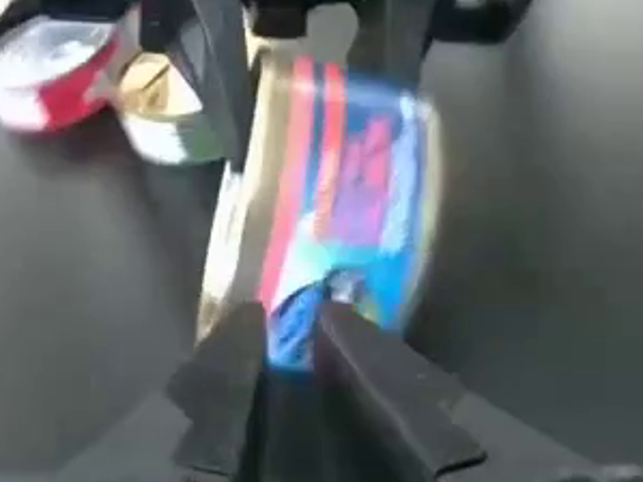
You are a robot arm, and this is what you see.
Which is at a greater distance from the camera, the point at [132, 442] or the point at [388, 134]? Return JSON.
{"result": "point at [388, 134]"}
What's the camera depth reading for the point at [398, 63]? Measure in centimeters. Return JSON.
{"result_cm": 20.7}
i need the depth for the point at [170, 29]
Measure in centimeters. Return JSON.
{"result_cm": 22.3}
